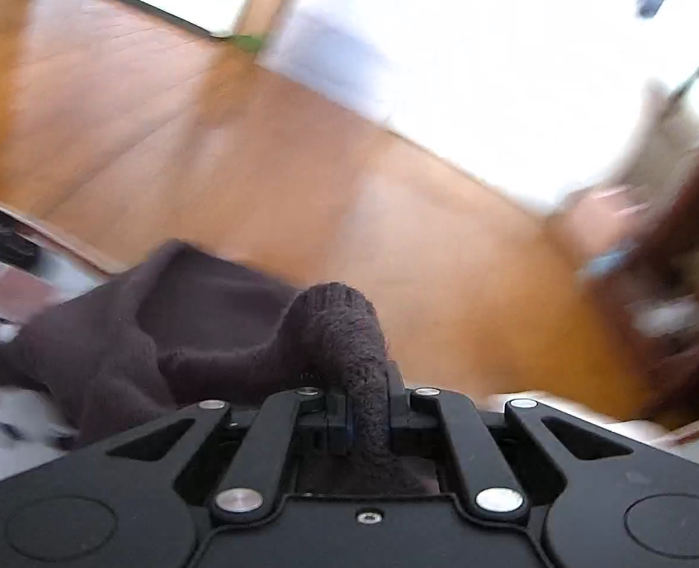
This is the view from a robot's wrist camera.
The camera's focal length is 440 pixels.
<question>Next: the spot at (377, 61) or the spot at (567, 443), which is closer to the camera?</question>
<answer>the spot at (567, 443)</answer>
<question>Which is the far one, the spot at (327, 246) or the spot at (335, 34)?</question>
<answer>the spot at (335, 34)</answer>
<question>Is the spot at (623, 353) or the spot at (193, 432) the nearer one?</question>
<answer>the spot at (193, 432)</answer>
